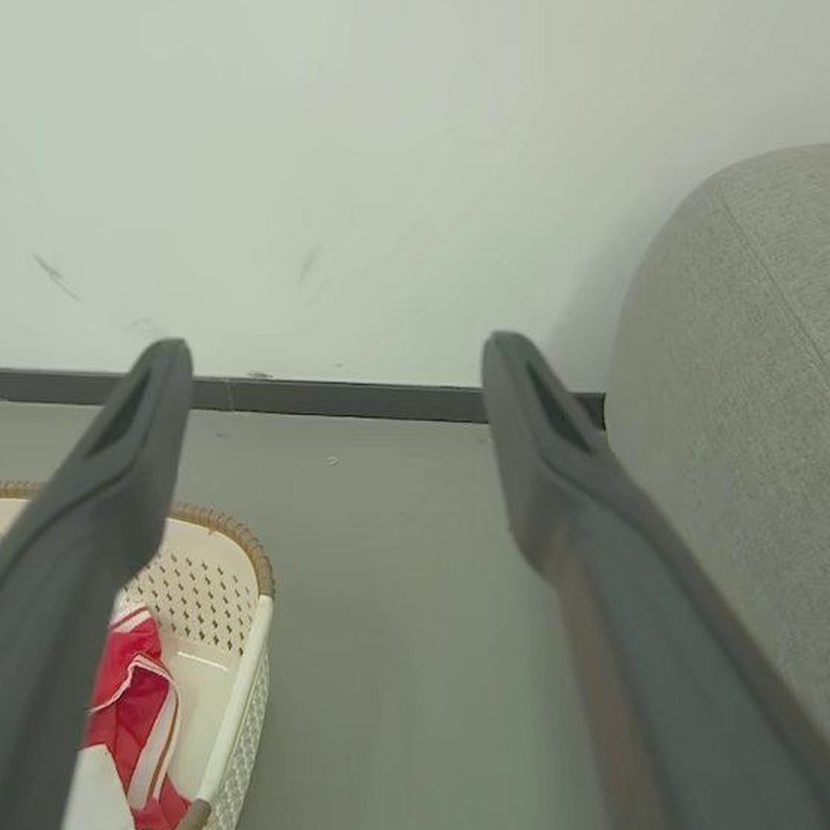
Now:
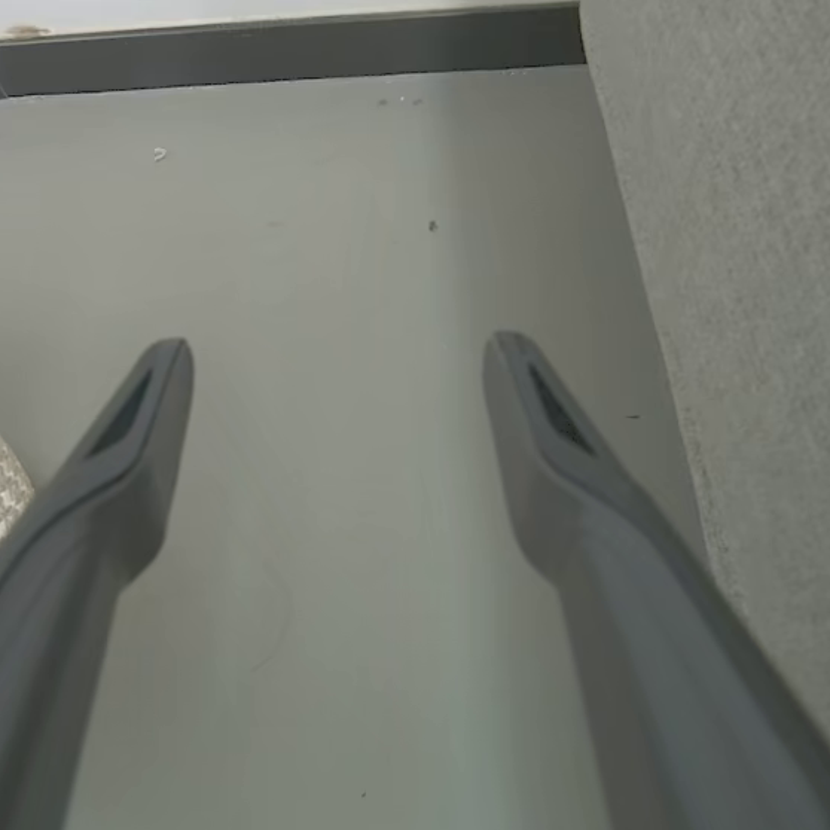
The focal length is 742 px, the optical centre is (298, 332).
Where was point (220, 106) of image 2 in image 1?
[373, 432]
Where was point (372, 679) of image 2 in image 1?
[473, 824]
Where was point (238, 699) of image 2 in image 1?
[383, 828]
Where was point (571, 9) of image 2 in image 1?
[605, 397]
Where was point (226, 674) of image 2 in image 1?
[375, 810]
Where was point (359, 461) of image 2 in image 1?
[465, 679]
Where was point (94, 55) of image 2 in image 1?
[296, 393]
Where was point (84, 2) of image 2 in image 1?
[298, 363]
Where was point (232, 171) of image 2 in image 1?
[380, 476]
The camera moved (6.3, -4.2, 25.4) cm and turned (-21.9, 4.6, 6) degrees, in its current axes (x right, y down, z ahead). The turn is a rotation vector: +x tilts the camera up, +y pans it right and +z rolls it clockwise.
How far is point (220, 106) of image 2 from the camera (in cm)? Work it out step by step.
Match in image 1: (373, 432)
Lens distortion: small
Corrected for the turn = (373, 432) rotated by (21.9, -4.6, -6) degrees = (309, 139)
Shift in x = 309 - 220 = 89 px
Pixels from centre = 309 - 298 = 11 px
Depth = (focal length * move right - pixels from centre * move ahead) / shift = (742 * 6.3 - 11 * 25.4) / 89 = (4674.6 - 279.4) / 89 = 4395.2 / 89 = 49.4 cm
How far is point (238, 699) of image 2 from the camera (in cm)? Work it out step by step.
Match in image 1: (383, 828)
Lens distortion: small
Corrected for the turn = (383, 828) rotated by (21.9, -4.6, -6) degrees = (344, 480)
Shift in y = 480 - 699 = -219 px
Pixels from centre = 480 - 332 = 148 px
Depth = (focal length * move down - pixels from centre * move ahead) / shift = (742 * (-4.2) - 148 * 25.4) / (-219) = (-3116.4 - 3759.2) / (-219) = -6875.6 / (-219) = 31.4 cm
